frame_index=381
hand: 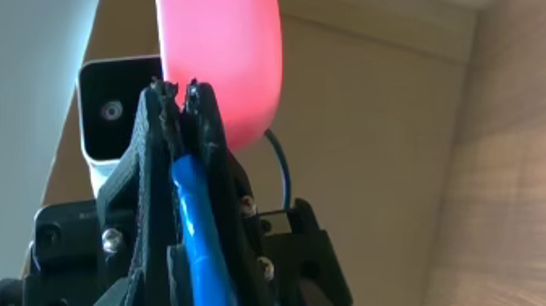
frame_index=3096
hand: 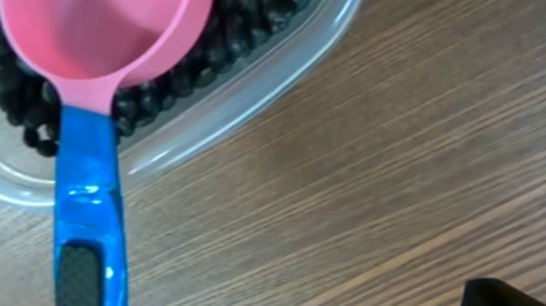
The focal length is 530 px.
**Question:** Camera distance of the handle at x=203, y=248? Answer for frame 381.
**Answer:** 9.2 cm

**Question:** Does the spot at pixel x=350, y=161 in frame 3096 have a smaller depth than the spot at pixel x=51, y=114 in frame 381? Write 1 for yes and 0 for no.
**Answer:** 1

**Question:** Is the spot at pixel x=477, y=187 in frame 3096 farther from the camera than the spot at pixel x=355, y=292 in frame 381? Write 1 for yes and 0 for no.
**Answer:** 0

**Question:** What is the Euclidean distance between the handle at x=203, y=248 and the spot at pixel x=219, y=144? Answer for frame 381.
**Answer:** 2.5 cm

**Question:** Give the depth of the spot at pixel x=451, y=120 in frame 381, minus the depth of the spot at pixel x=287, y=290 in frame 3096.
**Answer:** 77.1 cm

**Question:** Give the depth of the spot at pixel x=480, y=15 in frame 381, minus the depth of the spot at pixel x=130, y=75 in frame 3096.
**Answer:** 87.4 cm

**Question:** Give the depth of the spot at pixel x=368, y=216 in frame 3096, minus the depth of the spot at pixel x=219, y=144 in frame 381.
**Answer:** 13.4 cm

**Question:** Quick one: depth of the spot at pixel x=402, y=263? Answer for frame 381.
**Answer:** 101.2 cm

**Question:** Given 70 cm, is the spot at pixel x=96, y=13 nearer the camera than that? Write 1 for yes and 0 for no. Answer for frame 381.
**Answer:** 0

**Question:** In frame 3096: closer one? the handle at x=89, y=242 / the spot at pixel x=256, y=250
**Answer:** The handle at x=89, y=242

